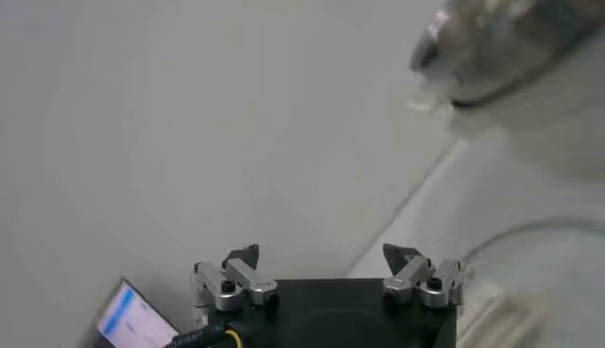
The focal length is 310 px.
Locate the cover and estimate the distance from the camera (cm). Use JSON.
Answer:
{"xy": [548, 275], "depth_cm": 31.2}

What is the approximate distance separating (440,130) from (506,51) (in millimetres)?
418

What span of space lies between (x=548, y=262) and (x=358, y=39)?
0.51 meters

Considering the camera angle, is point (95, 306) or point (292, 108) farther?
point (95, 306)

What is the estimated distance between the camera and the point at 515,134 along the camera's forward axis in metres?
0.36

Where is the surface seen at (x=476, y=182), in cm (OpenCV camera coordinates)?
(28.7, 0.6, 51.1)

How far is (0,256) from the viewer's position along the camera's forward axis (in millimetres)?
831

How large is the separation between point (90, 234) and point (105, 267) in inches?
3.85

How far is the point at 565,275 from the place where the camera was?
29.8 cm

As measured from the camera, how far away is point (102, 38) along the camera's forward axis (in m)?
0.67

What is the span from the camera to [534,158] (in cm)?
39.0

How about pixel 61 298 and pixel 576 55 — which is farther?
pixel 61 298

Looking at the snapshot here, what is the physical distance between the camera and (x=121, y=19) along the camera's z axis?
26.06 inches

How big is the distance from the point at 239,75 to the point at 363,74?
26.4cm

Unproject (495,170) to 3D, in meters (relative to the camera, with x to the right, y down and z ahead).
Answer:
(0.304, -0.013, 0.487)

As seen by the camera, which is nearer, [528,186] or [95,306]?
[528,186]

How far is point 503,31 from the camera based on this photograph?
25.8cm

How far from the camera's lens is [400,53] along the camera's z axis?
63.7 centimetres
